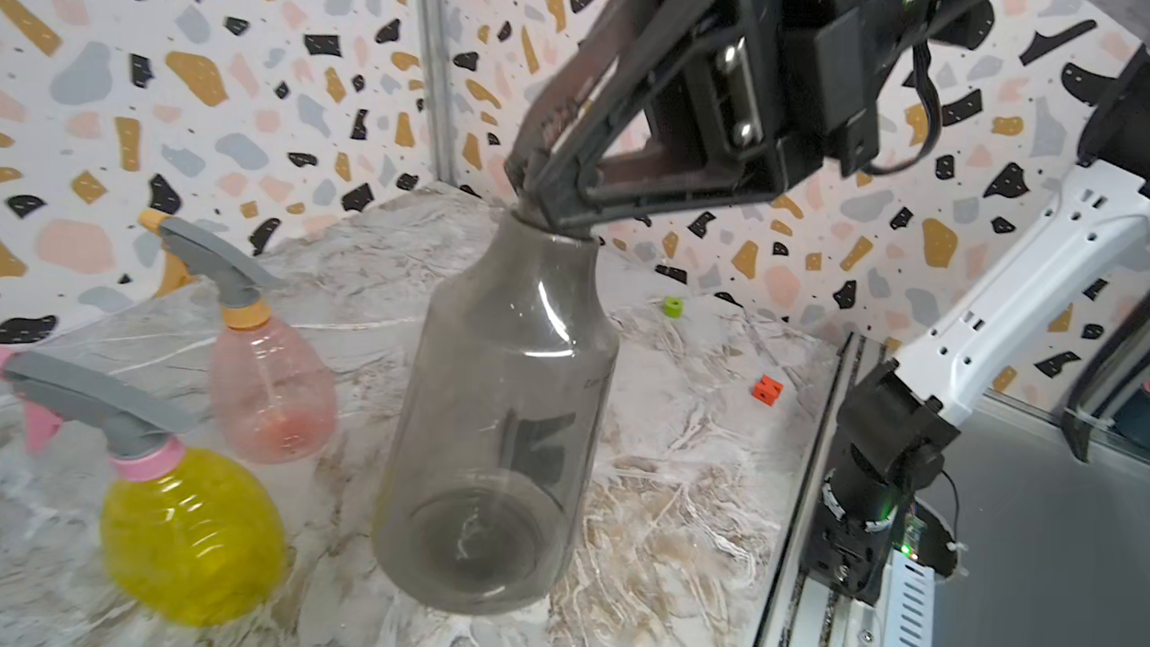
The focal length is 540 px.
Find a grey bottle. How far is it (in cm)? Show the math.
Position in the image: (474, 536)
Endpoints: (460, 612), (537, 228)
Apparent size = sqrt((537 - 460)**2 + (612 - 228)**2) = 392 px
True size ~ 13.7 cm
Depth = focal length * true size / apparent size = 540 * 13.7 / 392 = 18.9 cm
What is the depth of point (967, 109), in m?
0.593
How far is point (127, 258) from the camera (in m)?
0.582
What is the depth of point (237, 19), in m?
0.594
